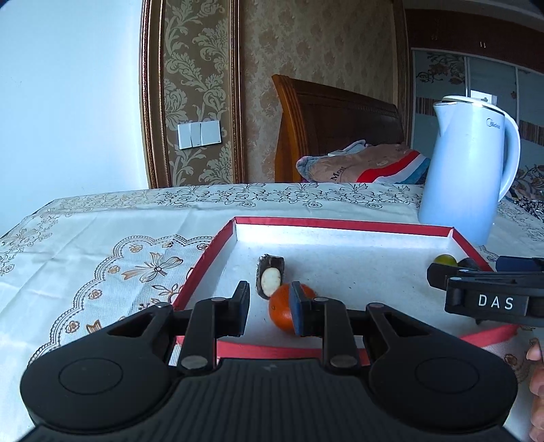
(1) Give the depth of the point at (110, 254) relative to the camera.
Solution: 30.5 cm
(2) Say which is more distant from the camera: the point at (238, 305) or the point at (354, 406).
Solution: the point at (238, 305)
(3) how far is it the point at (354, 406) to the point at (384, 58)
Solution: 266.9 cm
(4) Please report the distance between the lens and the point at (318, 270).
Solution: 27.9 cm
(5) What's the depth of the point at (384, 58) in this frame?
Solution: 185.6 cm
